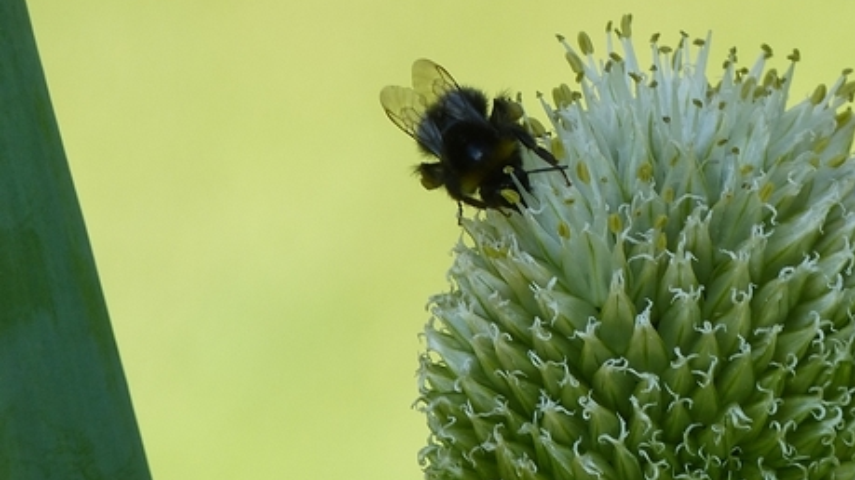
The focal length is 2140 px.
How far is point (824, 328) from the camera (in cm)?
17.6
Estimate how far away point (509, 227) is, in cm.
18.1
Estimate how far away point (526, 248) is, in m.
0.180
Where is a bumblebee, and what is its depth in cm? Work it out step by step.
Location: (466, 138)
Endpoints: (386, 86), (528, 188)
Size in pixels = √((528 - 386)² + (188 - 86)²) = 175 px
Real size ≈ 1.5 cm
Distance = focal length × real size / size in pixels = 2140 × 1.5 / 175 = 18.3 cm
